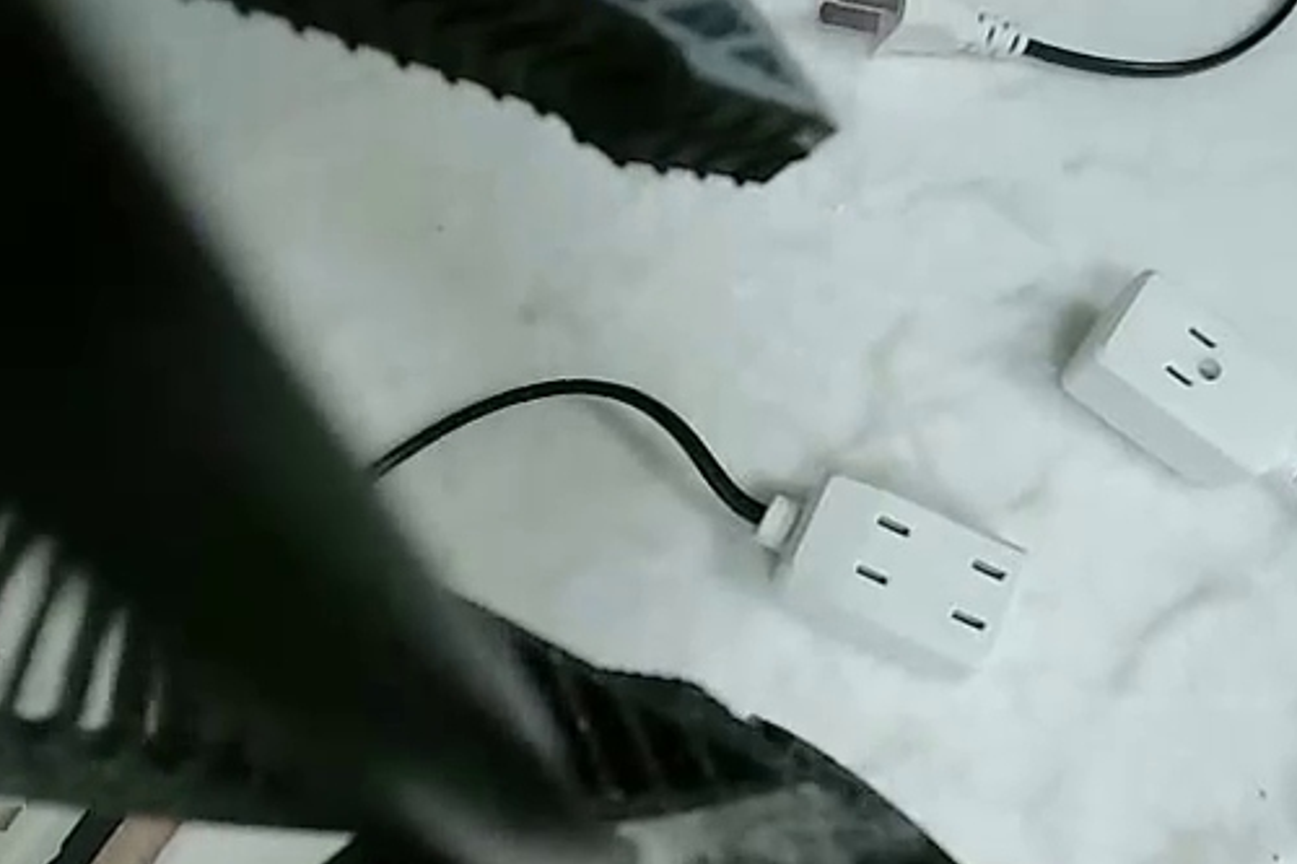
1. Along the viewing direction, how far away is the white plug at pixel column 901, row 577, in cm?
Approx. 25.6 centimetres.
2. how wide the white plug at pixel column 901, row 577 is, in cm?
Approx. 3.3 centimetres.
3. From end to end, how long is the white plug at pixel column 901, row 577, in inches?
Approx. 1.9 inches.
